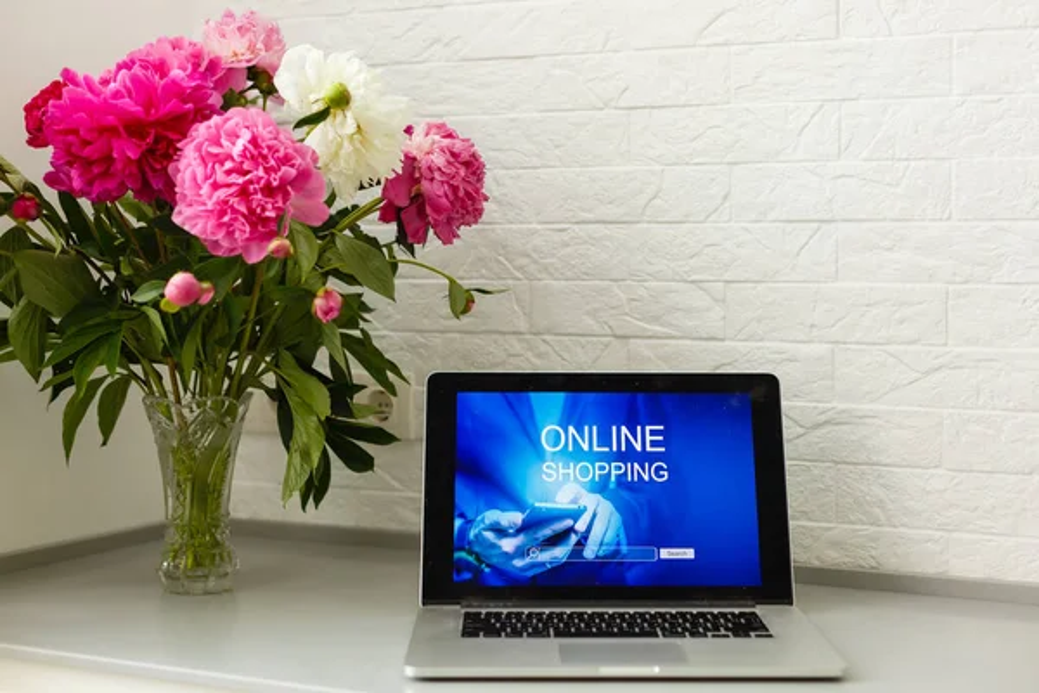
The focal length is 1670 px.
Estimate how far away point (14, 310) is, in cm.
160.8
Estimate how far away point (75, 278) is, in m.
1.621
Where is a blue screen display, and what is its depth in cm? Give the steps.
Location: (606, 489)
Edge pixels: (458, 485), (755, 496)
Size in pixels = sqrt((755 - 458)**2 + (496 - 485)**2) = 297 px
True size ~ 29.3 cm
Distance = focal length * true size / size in pixels = 1670 * 29.3 / 297 = 164.8 cm
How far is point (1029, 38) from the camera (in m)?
1.677
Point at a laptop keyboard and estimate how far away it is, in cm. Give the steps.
Location: (612, 626)
Edge pixels: (463, 622), (767, 629)
Size in pixels = sqrt((767 - 463)**2 + (629 - 622)**2) = 304 px
True size ~ 28.3 cm
Distance = focal length * true size / size in pixels = 1670 * 28.3 / 304 = 155.5 cm
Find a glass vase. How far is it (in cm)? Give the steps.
Location: (198, 489)
Edge pixels: (198, 399), (198, 593)
Size in pixels = 593 - 399 = 194 px
True size ~ 19.5 cm
Distance = focal length * true size / size in pixels = 1670 * 19.5 / 194 = 167.9 cm
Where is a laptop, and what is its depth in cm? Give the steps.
Location: (606, 532)
Edge pixels: (423, 505), (790, 560)
Size in pixels = sqrt((790 - 423)**2 + (560 - 505)**2) = 371 px
True size ~ 36.2 cm
Distance = focal length * true size / size in pixels = 1670 * 36.2 / 371 = 162.9 cm
